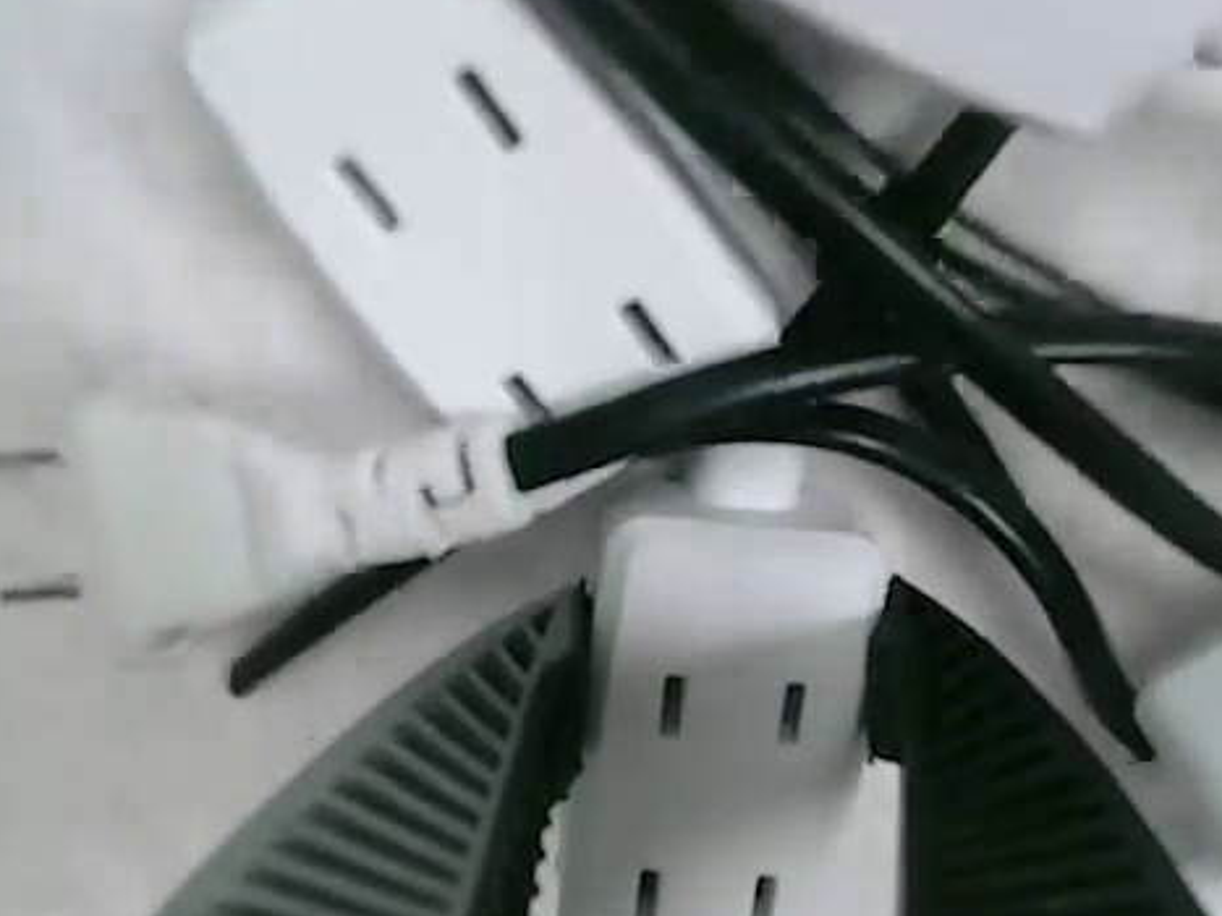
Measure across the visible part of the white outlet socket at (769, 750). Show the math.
True size ≈ 2.8 cm
Edges: (595, 730), (867, 762)
Size in pixels = sqrt((867 - 595)^2 + (762 - 730)^2) = 274 px
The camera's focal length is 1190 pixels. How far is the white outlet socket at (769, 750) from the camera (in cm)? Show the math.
Distance = focal length * true size / size in pixels = 1190 * 2.8 / 274 = 12.2 cm
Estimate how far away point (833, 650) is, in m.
0.119
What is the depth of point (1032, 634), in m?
0.141
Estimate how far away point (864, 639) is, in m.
0.119
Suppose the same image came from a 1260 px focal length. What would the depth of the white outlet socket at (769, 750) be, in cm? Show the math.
Distance = focal length * true size / size in pixels = 1260 * 2.8 / 274 = 12.9 cm
